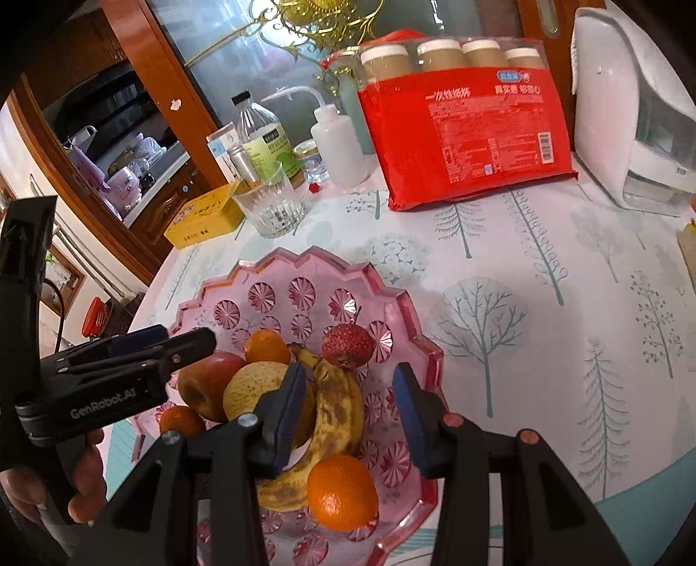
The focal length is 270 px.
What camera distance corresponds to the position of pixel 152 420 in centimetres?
18.6

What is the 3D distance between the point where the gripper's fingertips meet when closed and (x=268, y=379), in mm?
62

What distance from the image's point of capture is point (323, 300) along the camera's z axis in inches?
8.70

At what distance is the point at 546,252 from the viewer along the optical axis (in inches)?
8.76

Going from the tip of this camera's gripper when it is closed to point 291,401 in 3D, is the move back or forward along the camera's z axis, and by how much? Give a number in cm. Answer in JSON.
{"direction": "back", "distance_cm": 3.8}

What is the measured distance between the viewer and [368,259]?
289mm

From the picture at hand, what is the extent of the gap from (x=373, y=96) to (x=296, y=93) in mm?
252

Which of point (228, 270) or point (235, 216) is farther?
point (235, 216)

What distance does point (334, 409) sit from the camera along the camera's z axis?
164 millimetres

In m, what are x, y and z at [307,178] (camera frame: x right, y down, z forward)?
(-0.071, -0.208, 0.422)

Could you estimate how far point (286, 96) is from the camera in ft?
1.218

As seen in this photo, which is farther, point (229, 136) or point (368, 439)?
point (229, 136)

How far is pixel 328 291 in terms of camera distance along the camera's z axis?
0.216m

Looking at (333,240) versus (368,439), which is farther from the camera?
(333,240)

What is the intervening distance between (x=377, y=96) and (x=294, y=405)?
0.285 m

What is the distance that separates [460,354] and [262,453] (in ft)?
0.587

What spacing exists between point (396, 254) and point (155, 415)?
30.4cm

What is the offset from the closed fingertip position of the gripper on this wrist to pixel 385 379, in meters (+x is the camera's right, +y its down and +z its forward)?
(0.023, 0.018, 0.045)

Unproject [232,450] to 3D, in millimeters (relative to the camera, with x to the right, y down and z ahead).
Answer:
(-33, 43, 62)

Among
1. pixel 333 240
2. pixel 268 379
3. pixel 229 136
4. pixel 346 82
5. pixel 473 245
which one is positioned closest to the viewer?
pixel 268 379

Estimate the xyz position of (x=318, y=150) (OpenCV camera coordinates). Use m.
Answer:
(-0.047, -0.226, 0.357)

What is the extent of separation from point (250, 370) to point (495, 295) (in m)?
0.214

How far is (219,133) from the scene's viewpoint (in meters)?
0.412

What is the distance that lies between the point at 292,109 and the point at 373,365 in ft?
1.487

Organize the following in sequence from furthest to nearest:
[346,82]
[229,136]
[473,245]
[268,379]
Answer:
[229,136] > [346,82] > [473,245] > [268,379]

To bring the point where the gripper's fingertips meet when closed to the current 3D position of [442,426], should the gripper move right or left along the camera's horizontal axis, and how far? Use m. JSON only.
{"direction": "right", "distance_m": 0.029}

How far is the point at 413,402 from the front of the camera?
0.292 feet
